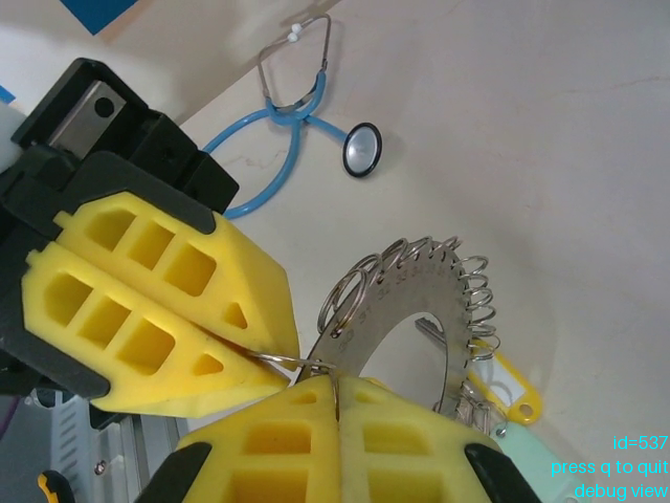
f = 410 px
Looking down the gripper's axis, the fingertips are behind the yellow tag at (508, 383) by 0.095 metres.
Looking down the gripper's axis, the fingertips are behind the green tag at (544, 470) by 0.057 metres.
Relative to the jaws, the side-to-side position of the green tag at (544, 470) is 0.098 metres right.
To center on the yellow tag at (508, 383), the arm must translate right.
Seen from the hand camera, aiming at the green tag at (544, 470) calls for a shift down.
